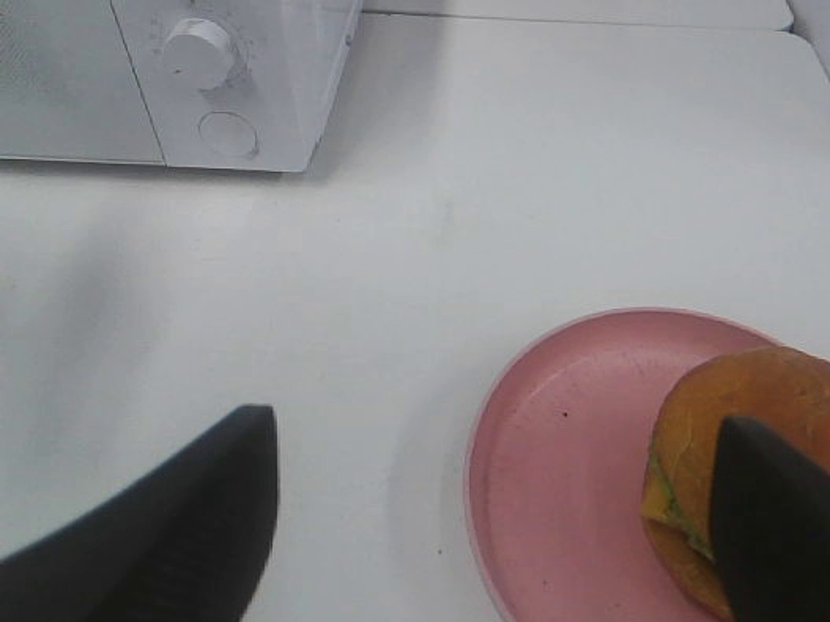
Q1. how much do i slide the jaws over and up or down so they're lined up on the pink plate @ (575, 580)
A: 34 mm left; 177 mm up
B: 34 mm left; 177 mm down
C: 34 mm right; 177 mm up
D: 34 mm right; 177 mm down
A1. D

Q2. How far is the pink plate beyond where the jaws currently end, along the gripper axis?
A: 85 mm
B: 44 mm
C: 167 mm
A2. C

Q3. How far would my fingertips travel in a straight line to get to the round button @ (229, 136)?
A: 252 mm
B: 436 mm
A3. B

